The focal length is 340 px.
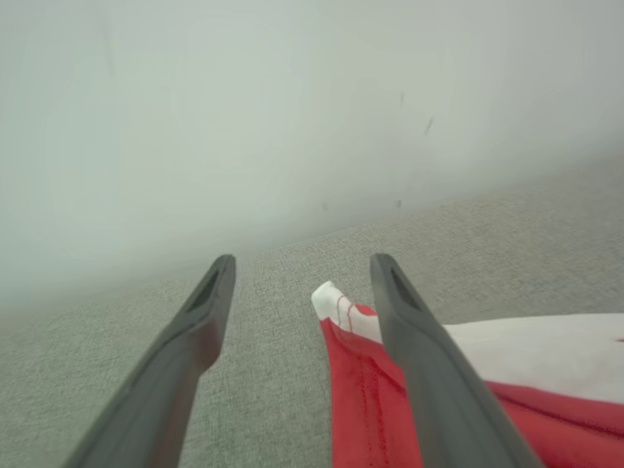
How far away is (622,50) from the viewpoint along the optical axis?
0.368m

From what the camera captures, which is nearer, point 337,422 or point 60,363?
point 337,422

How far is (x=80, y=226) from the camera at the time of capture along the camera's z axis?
311 mm

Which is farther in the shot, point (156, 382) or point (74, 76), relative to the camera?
point (74, 76)

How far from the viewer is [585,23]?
1.108 feet

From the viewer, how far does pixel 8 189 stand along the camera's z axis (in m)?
0.274

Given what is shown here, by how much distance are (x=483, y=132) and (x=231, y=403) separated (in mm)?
374

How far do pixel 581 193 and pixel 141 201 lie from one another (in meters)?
0.365

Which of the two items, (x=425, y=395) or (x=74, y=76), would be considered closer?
(x=425, y=395)

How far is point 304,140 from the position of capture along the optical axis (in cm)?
32.8

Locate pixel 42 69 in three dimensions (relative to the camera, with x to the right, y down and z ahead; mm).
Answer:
(-194, -120, 238)

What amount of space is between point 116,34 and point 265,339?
0.239 meters

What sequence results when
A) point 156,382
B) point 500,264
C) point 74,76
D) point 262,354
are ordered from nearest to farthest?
point 156,382, point 262,354, point 500,264, point 74,76

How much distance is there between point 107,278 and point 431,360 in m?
0.370

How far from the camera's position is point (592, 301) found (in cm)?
17.1

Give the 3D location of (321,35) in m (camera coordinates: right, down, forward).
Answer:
(0.007, -0.159, 0.281)

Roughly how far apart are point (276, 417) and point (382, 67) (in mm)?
294

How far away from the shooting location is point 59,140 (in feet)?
0.872

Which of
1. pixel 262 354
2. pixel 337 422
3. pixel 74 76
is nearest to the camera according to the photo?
pixel 337 422

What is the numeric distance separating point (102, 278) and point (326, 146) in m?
0.270

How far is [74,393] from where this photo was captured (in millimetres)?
151

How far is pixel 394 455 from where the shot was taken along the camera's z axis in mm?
116

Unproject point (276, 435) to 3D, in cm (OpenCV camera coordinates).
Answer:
(-1.4, 8.0, 12.8)
